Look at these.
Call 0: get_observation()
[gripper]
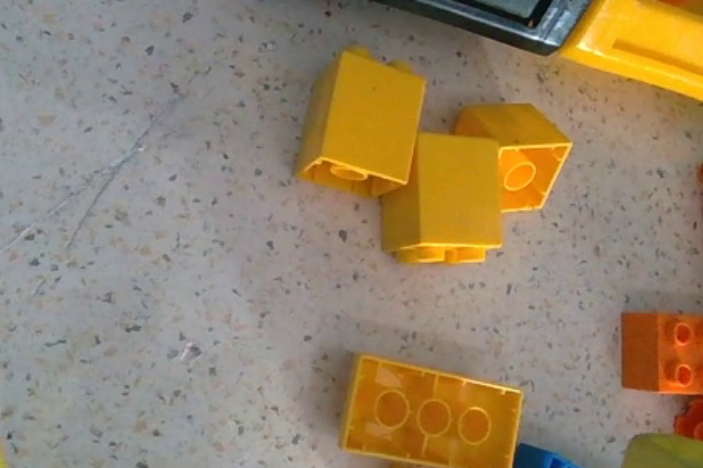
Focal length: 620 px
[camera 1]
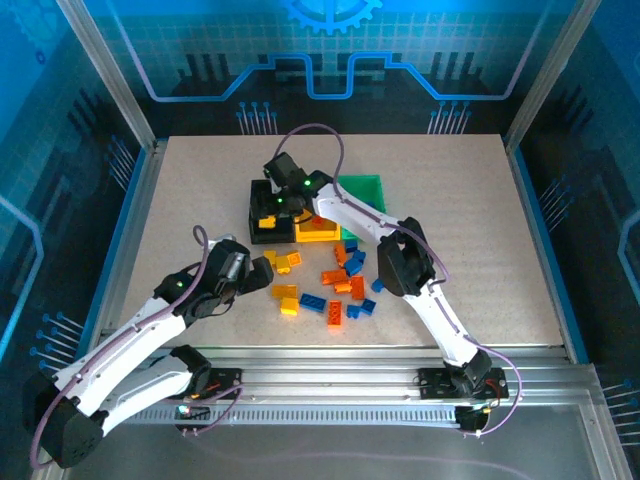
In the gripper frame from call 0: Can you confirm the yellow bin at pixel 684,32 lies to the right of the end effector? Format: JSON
{"result": true}

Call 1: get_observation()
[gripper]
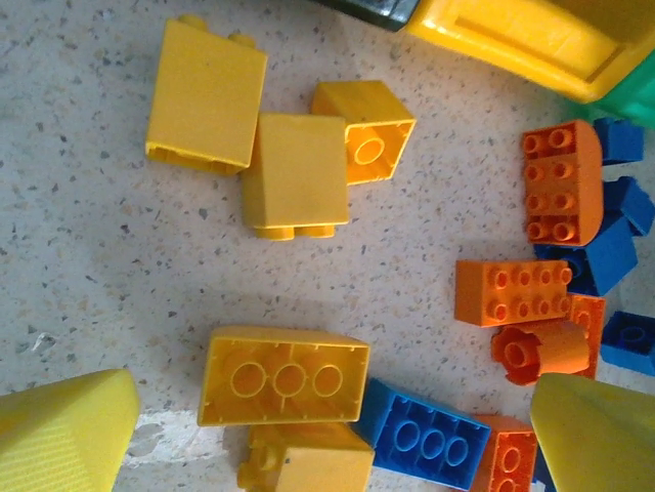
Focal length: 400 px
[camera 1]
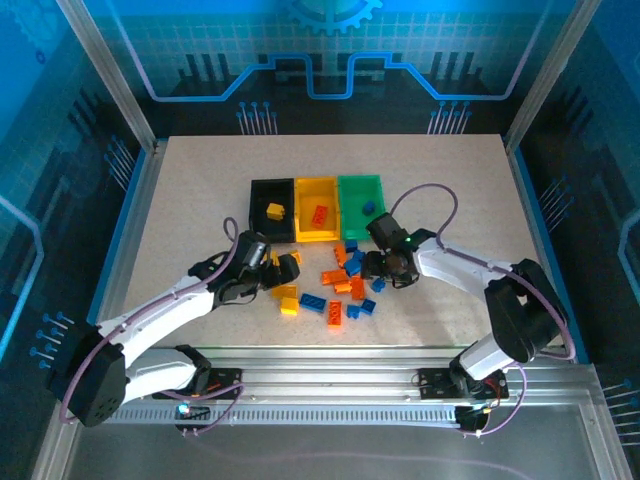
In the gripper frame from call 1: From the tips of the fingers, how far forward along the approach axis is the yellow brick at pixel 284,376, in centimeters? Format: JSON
{"result_cm": 4.4}

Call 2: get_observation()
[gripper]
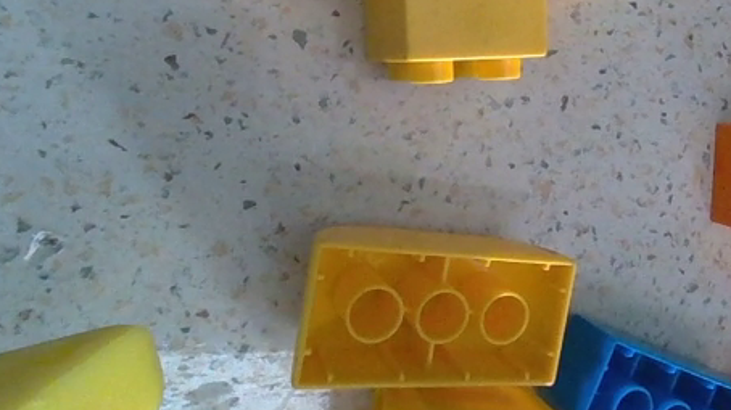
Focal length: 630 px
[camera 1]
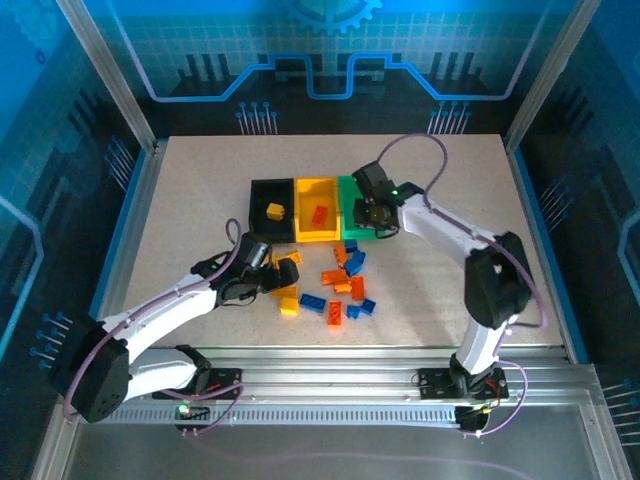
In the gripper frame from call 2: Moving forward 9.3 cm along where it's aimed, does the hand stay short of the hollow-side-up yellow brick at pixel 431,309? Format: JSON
{"result": false}

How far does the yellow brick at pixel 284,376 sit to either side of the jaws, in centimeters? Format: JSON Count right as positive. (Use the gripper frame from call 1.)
{"right_cm": -1.9}

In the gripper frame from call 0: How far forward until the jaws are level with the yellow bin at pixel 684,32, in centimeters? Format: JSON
{"result_cm": 17.6}

